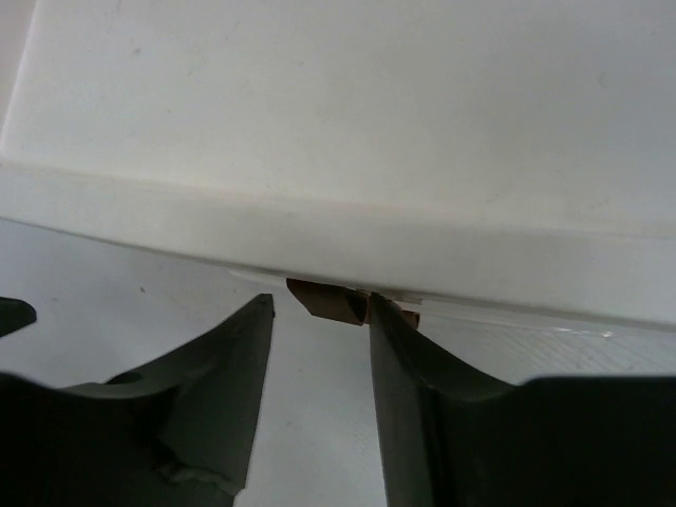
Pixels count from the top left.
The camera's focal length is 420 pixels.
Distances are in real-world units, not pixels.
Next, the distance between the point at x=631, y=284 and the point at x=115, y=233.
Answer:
Roughly 0.121 meters in a straight line.
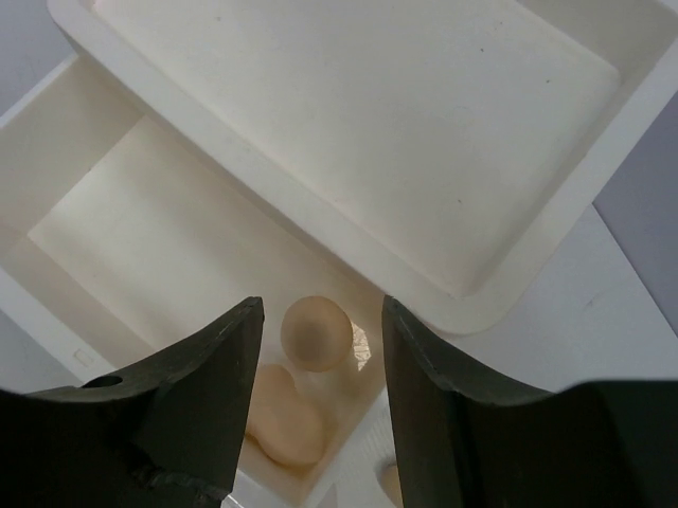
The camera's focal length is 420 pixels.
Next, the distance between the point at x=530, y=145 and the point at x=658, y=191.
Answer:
Roughly 0.343 meters in a straight line.
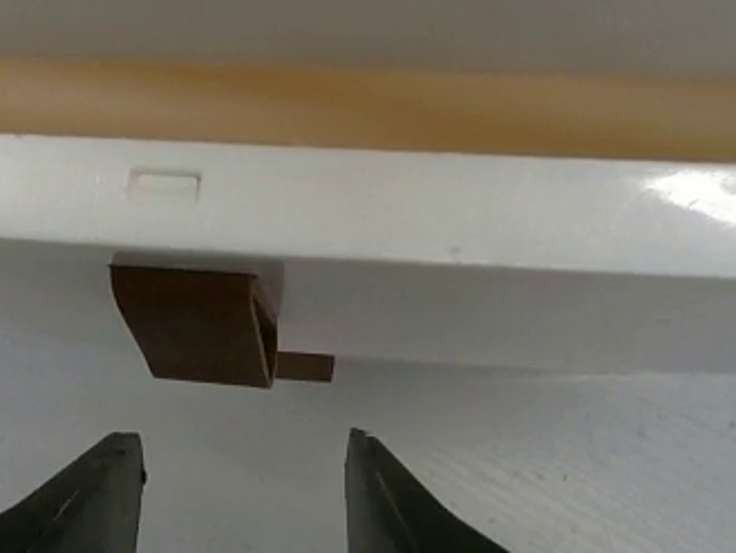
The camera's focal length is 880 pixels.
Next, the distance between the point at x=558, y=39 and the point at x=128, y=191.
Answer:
Roughly 0.049 meters in a straight line.
